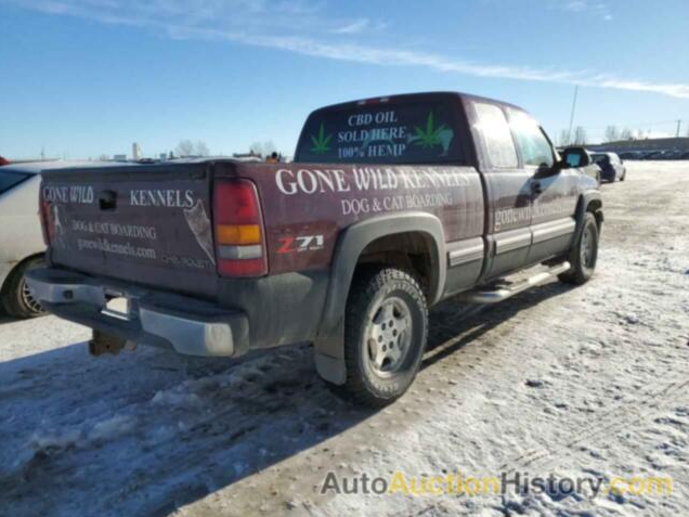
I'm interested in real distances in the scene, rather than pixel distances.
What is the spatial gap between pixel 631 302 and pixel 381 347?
3389 millimetres

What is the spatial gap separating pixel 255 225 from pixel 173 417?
58.1 inches

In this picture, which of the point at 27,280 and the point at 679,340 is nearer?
the point at 27,280

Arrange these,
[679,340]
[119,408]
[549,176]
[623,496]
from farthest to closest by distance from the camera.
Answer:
1. [549,176]
2. [679,340]
3. [119,408]
4. [623,496]

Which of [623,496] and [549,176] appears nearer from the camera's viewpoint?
[623,496]

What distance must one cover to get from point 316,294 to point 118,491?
4.36ft

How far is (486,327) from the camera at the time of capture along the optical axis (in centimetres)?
473

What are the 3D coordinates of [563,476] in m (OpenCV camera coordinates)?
(1.07, 1.06, 2.50)

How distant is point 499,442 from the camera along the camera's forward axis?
281 centimetres

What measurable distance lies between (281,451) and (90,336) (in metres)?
2.66

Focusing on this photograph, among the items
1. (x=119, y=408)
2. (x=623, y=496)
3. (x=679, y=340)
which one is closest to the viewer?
(x=623, y=496)

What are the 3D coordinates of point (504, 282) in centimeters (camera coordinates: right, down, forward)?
(153, 23, 494)

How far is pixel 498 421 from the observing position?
9.97 feet

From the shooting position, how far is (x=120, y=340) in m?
3.29

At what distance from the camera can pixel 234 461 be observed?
2686 mm

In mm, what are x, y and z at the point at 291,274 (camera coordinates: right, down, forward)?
(-259, 80, 2543)

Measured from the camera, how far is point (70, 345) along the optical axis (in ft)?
14.4

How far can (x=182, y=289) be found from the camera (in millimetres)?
2668

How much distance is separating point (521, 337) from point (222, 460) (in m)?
2.81

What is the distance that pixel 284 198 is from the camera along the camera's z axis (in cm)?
248

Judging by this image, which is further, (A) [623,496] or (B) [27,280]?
(B) [27,280]

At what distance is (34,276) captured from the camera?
331 cm

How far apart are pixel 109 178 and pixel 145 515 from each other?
1.76 m
